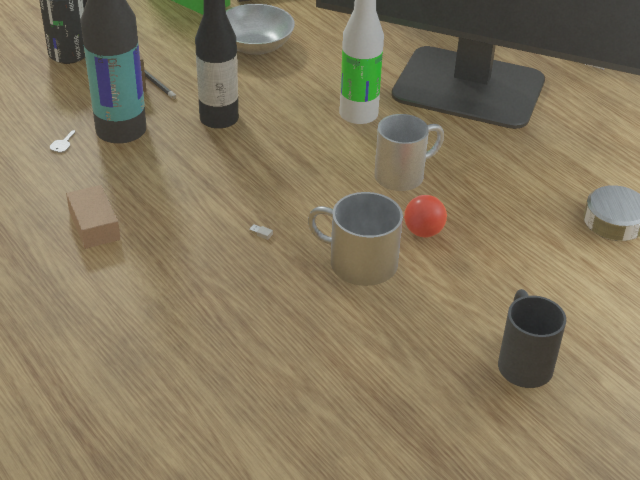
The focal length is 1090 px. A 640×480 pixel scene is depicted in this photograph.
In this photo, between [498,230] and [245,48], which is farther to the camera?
[245,48]

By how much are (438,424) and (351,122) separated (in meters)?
0.587

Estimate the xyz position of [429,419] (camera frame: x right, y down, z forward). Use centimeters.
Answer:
(12.4, 20.3, 122.7)

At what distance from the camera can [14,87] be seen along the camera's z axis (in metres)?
1.704

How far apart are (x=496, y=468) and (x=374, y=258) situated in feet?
1.027

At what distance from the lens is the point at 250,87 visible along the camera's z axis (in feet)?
5.646

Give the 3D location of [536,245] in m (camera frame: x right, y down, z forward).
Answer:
(0.290, 0.007, 1.455)

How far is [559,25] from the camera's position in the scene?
160.6 cm

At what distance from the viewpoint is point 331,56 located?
1796 millimetres

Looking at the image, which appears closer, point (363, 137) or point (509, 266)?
point (509, 266)

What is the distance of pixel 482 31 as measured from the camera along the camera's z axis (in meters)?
1.658

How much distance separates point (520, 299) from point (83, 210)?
0.583 m

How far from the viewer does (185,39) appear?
5.984 ft

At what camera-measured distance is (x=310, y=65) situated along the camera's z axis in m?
1.773

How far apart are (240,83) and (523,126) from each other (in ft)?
1.475

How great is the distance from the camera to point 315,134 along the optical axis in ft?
5.350

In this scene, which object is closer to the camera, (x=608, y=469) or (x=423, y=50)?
(x=608, y=469)
